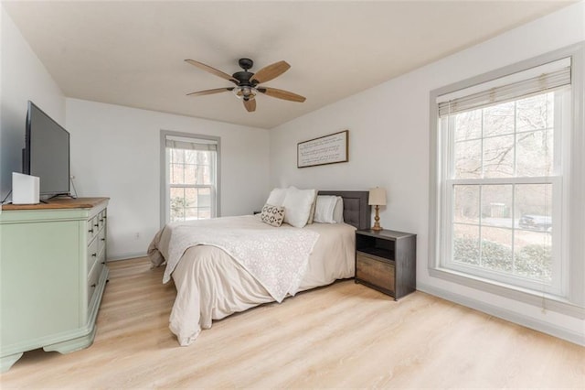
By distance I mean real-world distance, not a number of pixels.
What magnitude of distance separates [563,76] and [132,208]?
5163 millimetres

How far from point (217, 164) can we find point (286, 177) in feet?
4.41

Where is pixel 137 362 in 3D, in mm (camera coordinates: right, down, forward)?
(-990, 1071, 1620)

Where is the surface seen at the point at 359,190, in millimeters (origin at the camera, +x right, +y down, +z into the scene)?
(916, -56, 3457)

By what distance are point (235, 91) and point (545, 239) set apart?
3002 millimetres

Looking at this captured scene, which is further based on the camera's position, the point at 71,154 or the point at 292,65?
the point at 71,154

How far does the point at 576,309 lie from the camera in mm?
1785

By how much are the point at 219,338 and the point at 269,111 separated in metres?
3.36

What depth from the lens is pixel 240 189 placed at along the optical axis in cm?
512

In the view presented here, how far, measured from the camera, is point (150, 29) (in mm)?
2051

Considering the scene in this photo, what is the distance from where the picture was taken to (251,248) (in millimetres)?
2342

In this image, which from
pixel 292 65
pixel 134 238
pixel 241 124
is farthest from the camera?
pixel 241 124

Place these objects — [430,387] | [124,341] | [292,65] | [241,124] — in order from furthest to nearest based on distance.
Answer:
[241,124] > [292,65] > [124,341] > [430,387]

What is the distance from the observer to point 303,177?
4.55m

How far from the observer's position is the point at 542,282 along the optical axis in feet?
6.57

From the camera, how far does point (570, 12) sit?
182cm

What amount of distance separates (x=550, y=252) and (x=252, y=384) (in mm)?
2370

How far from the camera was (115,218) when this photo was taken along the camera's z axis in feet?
13.0

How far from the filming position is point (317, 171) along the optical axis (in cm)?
424

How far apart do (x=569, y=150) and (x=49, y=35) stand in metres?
4.20

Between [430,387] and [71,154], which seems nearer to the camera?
[430,387]

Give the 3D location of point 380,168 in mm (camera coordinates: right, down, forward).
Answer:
(1109, -327, 3188)

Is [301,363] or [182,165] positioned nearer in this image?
[301,363]
